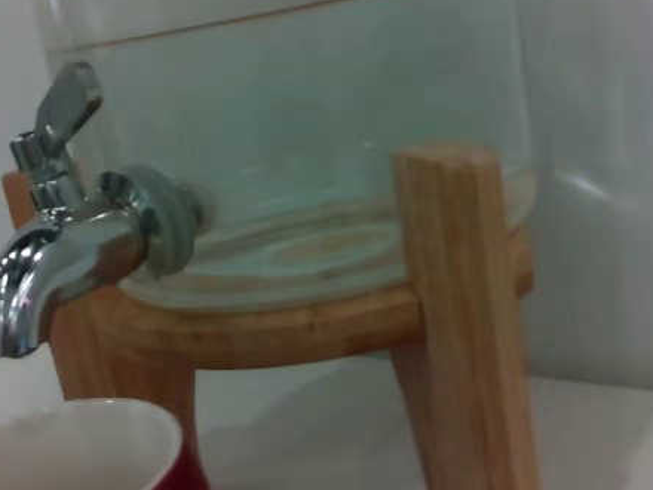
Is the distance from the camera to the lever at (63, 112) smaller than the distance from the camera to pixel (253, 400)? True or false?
True
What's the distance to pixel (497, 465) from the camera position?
About 23.7 cm
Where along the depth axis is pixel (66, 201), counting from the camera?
About 23.9 cm
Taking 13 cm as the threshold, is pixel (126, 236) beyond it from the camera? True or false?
True
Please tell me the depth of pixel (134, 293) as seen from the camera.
About 27.6 cm
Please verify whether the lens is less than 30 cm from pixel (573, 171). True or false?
False
